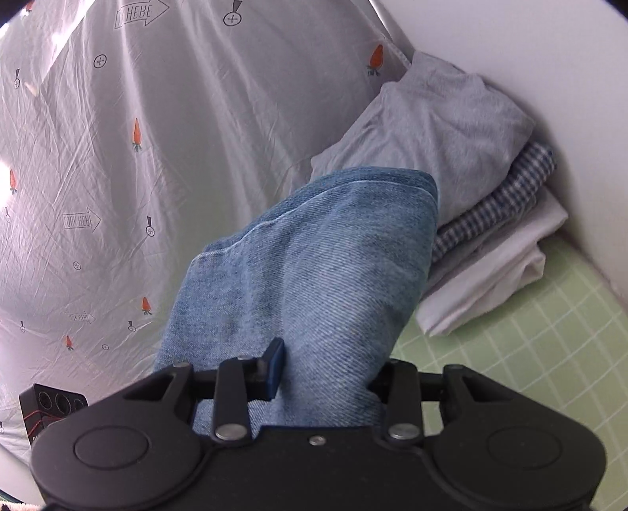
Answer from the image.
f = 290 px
Measured from the camera, the blue-and-white checked cloth at <504, 205> is 25.0 cm away.
In the comparison between the spot at pixel <458, 336> and the spot at pixel <506, 204>, the closer to the camera is the spot at pixel <506, 204>.
As far as I can tell, the white folded cloth at <492, 276> is 27.3 cm from the camera.
Along the optical axis, the spot at pixel <125, 349> is offset behind the spot at pixel <523, 351> by 58.0 cm.
The green bedding at <532, 375> appears at a camera distance of 23.2 cm.
